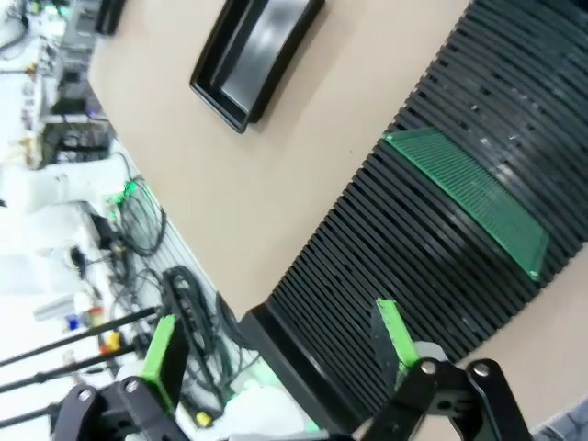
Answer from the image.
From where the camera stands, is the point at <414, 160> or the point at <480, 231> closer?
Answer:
the point at <414, 160>
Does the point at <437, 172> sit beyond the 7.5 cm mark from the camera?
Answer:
yes
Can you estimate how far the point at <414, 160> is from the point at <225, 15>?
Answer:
about 32.9 cm
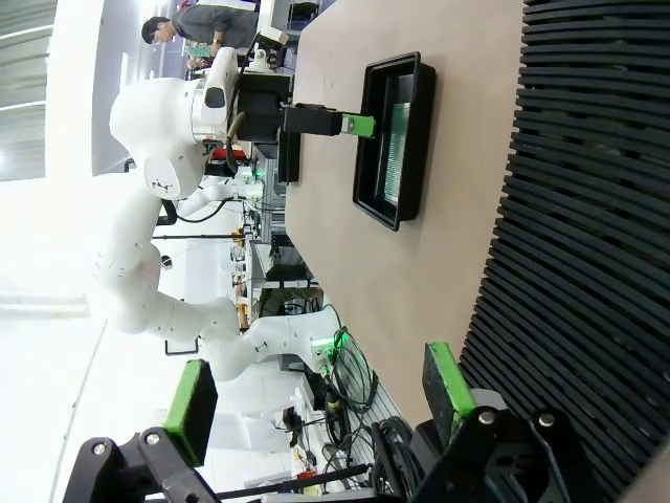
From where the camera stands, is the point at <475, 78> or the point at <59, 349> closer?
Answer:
the point at <475, 78>
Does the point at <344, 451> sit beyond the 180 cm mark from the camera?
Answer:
no
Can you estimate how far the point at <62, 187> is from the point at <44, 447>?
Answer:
about 270.2 cm
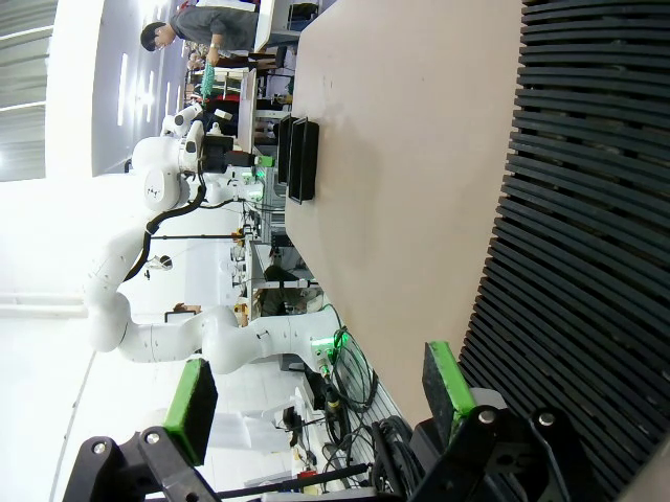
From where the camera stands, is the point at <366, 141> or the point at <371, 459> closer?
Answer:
the point at <366, 141>
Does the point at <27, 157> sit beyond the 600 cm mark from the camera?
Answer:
no
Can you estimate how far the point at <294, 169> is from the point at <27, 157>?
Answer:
about 414.1 cm
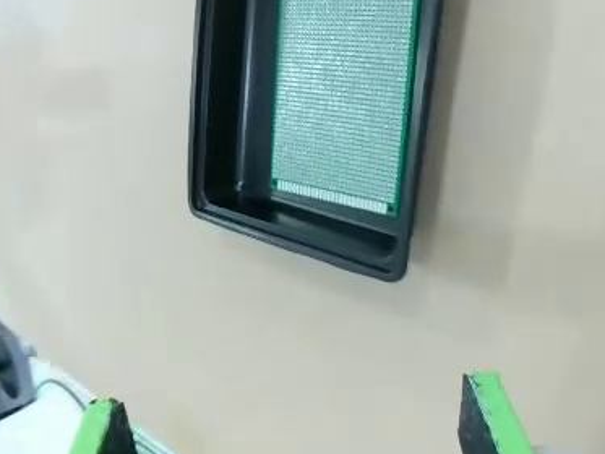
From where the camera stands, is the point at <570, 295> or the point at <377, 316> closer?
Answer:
the point at <570, 295>
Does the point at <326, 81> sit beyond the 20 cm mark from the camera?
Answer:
yes
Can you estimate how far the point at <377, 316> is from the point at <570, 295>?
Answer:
about 10.3 cm
